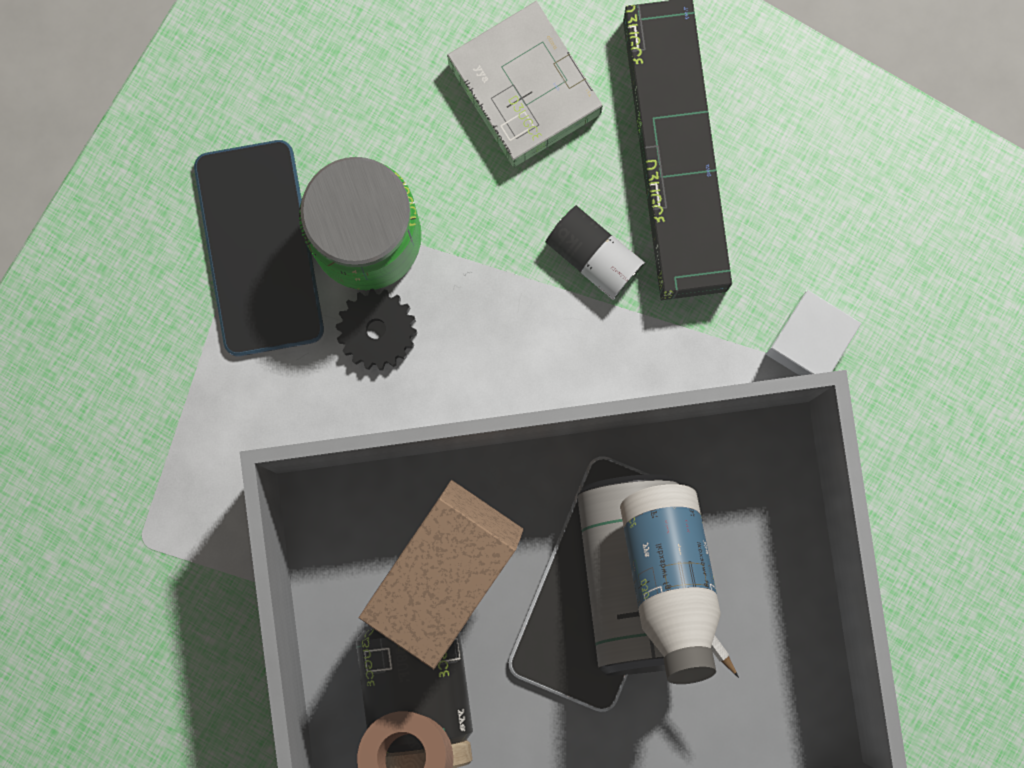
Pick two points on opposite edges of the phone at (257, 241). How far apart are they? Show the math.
Physical size ≈ 14.2 cm
Edges: (241, 146), (276, 349)
Apparent size = √((276 − 241)² + (349 − 146)²) = 206 px
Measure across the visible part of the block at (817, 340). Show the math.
Physical size ≈ 4.4 cm
Edges: (785, 321), (841, 355)
Apparent size = √((841 − 785)² + (355 − 321)²) = 66 px
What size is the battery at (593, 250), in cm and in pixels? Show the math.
Physical size ≈ 6.2 cm
Edges: (559, 222), (629, 281)
Apparent size = √((629 − 559)² + (281 − 222)²) = 92 px
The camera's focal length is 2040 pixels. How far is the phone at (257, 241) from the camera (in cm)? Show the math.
Distance = focal length × physical size ÷ apparent size = 2040 × 14.2 ÷ 206 = 140.6 cm
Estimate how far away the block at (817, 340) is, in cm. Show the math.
Distance = focal length × physical size ÷ apparent size = 2040 × 4.4 ÷ 66 = 136.0 cm
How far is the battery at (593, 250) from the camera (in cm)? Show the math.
Distance = focal length × physical size ÷ apparent size = 2040 × 6.2 ÷ 92 = 137.5 cm
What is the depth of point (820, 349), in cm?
135.5
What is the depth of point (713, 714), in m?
1.36
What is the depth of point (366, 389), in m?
1.39
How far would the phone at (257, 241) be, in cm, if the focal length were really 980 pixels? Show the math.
Distance = focal length × physical size ÷ apparent size = 980 × 14.2 ÷ 206 = 67.6 cm
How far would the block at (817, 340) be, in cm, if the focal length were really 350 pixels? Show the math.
Distance = focal length × physical size ÷ apparent size = 350 × 4.4 ÷ 66 = 23.3 cm
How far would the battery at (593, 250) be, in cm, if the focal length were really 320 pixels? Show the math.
Distance = focal length × physical size ÷ apparent size = 320 × 6.2 ÷ 92 = 21.6 cm
